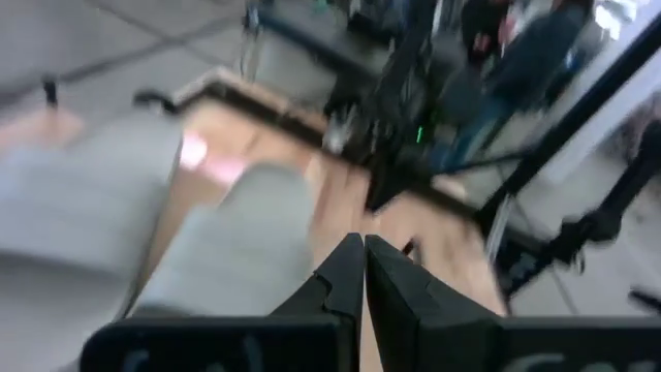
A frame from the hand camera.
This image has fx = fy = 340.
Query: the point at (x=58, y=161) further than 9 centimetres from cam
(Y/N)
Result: Y.
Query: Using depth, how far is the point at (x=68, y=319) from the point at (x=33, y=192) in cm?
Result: ~8.0 centimetres.
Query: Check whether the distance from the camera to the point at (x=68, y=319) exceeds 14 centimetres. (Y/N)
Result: Y.
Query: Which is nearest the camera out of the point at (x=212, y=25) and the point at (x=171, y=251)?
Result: The point at (x=171, y=251).
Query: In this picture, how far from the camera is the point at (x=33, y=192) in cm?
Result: ~20.2 centimetres.
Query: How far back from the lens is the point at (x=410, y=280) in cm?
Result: ~7.2 centimetres.
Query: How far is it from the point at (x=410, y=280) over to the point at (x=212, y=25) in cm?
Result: ~326.6 centimetres.
